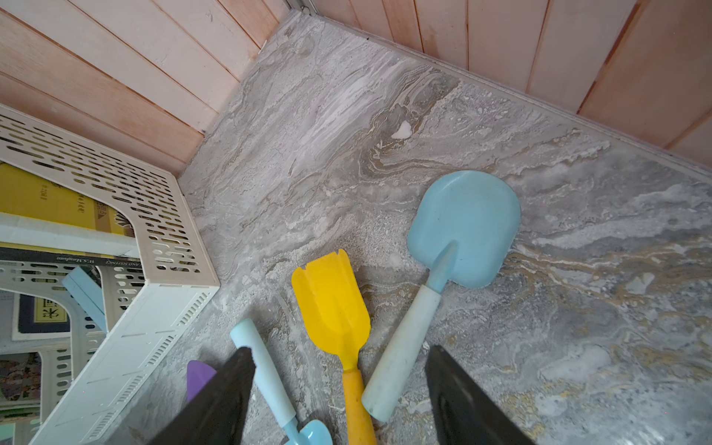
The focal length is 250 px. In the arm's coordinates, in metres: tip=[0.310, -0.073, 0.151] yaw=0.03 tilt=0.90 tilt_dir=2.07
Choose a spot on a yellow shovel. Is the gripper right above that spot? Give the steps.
Yellow shovel: at (335, 314)
Where the gripper would land: (421, 333)
Error right in the picture ≈ -0.087 m
Error up in the picture ≈ 0.011 m
Picture right, in the arm's axes = (cos(yaw), sin(yaw)) = (cos(0.03), sin(0.03)) = (1.000, 0.030)
Picture up, in the arm's axes = (-sin(yaw), cos(yaw)) = (-0.030, 1.000)
Move = error right × picture right + error up × picture up = -0.087 × (1.000, 0.030) + 0.011 × (-0.030, 1.000) = (-0.087, 0.008) m
New position = tip + move = (0.310, -0.073) + (-0.087, 0.008) = (0.223, -0.065) m
Distance to move = √((-0.087)² + 0.008²) = 0.087 m
Lined up (within 0.02 m)? 0.087 ≥ 0.02, so no
